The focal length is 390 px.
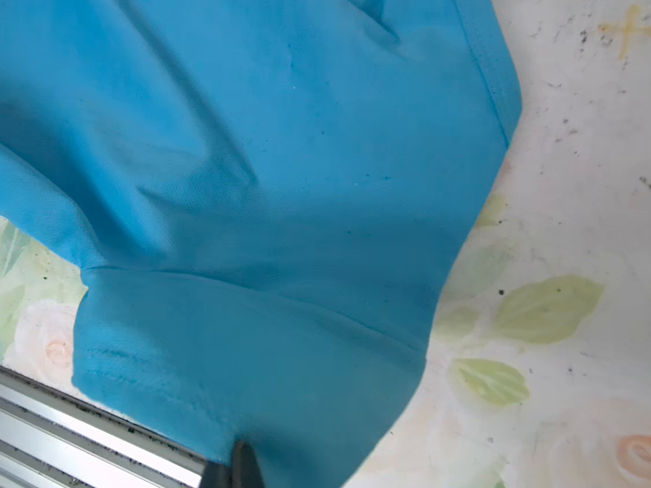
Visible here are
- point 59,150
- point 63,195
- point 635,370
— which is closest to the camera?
point 63,195

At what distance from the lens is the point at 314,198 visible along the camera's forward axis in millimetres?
236

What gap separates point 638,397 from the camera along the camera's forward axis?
0.242 meters

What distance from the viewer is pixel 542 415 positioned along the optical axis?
0.242 m

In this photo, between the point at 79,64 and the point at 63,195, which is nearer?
the point at 63,195

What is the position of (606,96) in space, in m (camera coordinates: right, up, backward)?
(0.141, 0.073, -0.245)

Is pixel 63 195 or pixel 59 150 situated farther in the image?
pixel 59 150

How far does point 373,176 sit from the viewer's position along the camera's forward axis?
23.8 cm

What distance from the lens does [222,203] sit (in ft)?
0.749

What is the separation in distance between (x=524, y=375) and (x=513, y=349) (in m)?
0.014

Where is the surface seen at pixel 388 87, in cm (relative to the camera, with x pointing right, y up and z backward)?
(3.3, 8.5, -23.9)

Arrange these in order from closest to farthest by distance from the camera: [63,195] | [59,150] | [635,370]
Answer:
[63,195] < [59,150] < [635,370]

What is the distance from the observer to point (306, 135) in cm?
23.9

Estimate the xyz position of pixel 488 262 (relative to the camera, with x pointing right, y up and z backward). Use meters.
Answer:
(0.086, -0.010, -0.244)

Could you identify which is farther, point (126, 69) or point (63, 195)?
point (126, 69)

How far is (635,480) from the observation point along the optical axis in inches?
9.50

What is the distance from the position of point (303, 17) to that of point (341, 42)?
28 millimetres

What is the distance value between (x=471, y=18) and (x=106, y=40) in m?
0.224

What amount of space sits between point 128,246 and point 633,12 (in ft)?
0.967

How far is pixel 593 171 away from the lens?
0.802ft

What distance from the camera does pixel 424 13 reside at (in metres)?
0.241

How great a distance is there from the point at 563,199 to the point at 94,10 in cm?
30.8

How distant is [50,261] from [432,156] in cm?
26.6
